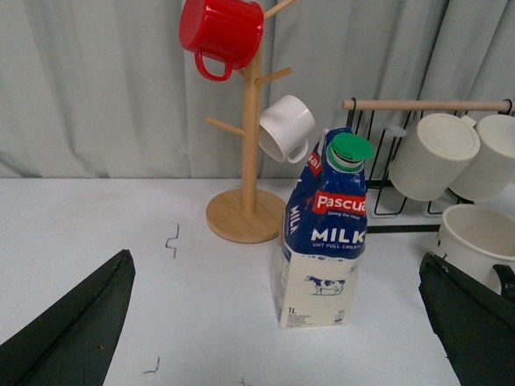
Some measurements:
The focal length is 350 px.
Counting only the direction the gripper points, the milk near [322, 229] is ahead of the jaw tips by 15.7 cm.
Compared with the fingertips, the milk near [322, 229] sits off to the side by 6.2 cm right.
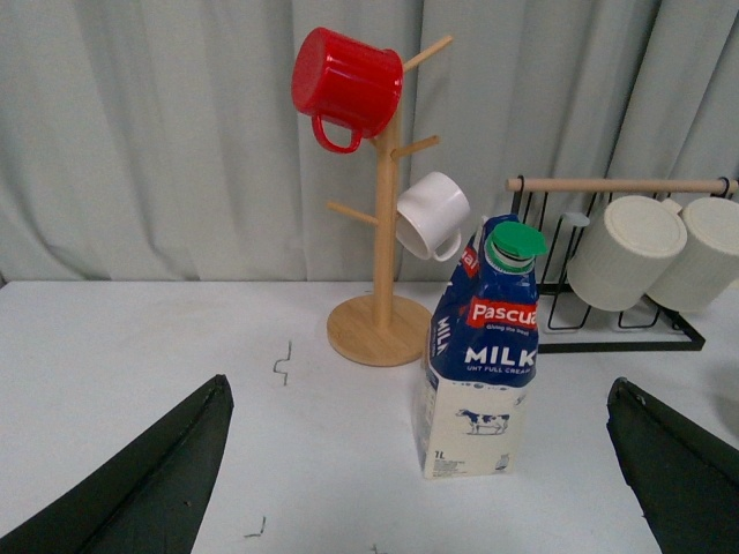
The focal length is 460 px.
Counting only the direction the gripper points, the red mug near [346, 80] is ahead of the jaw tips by 30.7 cm.
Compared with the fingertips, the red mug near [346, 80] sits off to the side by 2.5 cm left.
